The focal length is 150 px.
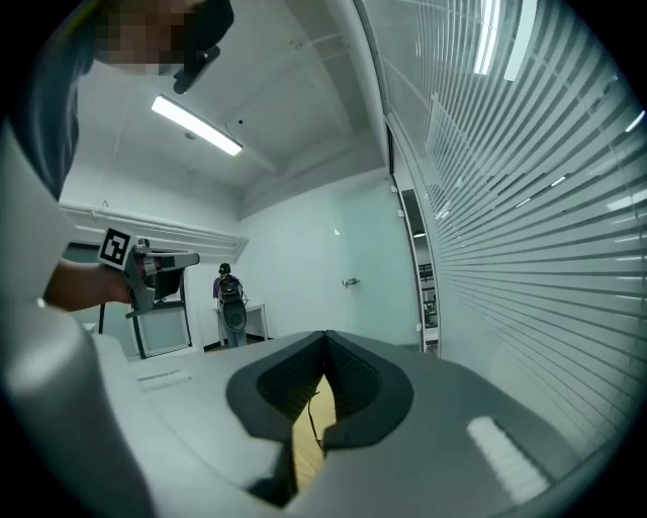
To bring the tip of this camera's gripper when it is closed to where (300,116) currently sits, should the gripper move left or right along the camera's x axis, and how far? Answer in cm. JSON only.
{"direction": "left", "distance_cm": 35.9}

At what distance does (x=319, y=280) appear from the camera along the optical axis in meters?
2.113

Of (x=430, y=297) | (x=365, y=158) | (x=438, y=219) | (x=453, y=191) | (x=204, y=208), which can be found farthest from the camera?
(x=204, y=208)

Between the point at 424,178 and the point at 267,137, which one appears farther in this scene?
the point at 267,137

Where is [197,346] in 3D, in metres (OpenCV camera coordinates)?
(-2.214, 1.531, 1.951)

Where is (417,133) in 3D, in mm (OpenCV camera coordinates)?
(470, -645, 587)

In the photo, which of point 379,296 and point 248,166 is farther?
point 248,166

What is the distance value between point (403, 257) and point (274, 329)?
2336 millimetres

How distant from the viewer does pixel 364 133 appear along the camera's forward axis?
78.10 inches

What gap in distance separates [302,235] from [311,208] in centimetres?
41.9

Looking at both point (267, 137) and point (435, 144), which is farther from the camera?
point (267, 137)

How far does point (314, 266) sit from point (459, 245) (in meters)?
1.806

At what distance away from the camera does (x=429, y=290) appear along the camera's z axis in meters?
1.718

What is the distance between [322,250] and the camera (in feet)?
6.927

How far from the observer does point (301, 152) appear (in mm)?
2450

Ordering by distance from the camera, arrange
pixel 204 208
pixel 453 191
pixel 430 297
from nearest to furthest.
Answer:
1. pixel 453 191
2. pixel 430 297
3. pixel 204 208

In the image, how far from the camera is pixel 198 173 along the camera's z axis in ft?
7.235

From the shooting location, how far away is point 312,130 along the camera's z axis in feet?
6.597

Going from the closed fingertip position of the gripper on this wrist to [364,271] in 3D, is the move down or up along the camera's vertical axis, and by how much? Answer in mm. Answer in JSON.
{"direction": "down", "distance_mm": 117}

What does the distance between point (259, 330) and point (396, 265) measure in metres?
2.590

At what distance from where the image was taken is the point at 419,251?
1864 mm

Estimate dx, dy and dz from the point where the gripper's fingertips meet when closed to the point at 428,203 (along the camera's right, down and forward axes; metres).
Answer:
(0.576, -0.354, 0.628)

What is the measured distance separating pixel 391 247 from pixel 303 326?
66.18 inches

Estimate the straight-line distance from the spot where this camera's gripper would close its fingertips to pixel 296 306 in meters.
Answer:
2.307

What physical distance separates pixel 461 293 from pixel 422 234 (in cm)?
163.5

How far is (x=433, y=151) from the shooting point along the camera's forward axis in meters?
0.509

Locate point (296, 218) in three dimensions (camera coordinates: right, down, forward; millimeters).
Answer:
(-460, -627, 2339)
